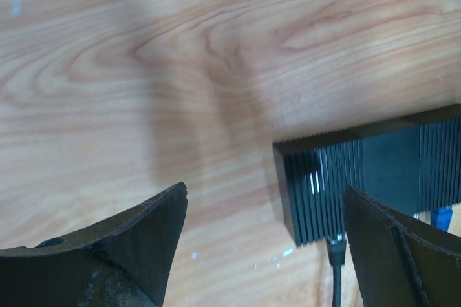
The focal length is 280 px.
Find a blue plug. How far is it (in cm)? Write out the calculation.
Position in the image: (441, 216)
Edge pixels: (430, 213), (451, 219)
Size in the image = √((451 - 430)² + (219 - 213)²) = 22 px
Physical size ≈ 1.7 cm
Depth = focal length × physical size / size in the image = 280 × 1.7 / 22 = 21.6 cm
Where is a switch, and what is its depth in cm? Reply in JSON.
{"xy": [388, 165], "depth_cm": 17.6}
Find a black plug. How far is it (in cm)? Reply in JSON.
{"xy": [337, 251], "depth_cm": 20.0}
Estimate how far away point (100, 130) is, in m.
0.163
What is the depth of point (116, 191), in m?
0.176
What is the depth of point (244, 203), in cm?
19.5
